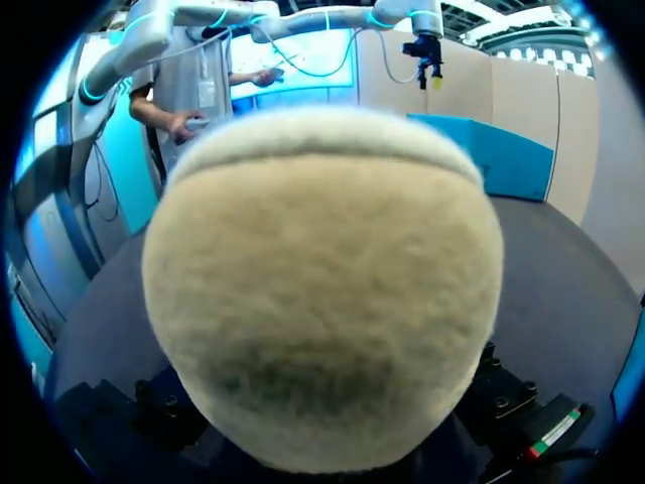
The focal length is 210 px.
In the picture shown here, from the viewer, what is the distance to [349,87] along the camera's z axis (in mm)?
1435

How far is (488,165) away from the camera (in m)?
0.305

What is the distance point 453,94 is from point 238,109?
79.41 inches

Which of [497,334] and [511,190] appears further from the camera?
[511,190]

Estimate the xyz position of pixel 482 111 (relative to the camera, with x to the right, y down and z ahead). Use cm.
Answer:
(149.3, -140.0, 145.1)

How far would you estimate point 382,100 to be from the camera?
5.059ft

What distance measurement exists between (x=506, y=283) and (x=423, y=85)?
2.178ft

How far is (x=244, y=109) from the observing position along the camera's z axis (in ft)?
4.866

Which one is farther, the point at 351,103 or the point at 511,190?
the point at 351,103

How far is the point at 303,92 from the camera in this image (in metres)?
1.445

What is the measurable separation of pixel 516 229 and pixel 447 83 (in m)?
2.046

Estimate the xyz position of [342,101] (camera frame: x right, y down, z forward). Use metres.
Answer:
(0.048, -1.282, 1.540)

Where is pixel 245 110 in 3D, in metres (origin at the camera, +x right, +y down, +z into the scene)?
(-0.822, -1.237, 1.490)

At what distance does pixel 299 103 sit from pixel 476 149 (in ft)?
5.657

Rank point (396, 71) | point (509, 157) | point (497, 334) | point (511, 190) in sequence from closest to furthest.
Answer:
point (497, 334)
point (509, 157)
point (511, 190)
point (396, 71)

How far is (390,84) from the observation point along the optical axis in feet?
4.706

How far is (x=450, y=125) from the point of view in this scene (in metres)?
0.326

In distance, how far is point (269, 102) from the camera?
1.486 meters

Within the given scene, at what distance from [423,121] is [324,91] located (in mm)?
1462

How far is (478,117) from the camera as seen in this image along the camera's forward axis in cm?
150.1

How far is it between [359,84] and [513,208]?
1.802m

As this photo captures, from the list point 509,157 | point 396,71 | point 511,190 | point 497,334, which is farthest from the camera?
point 396,71
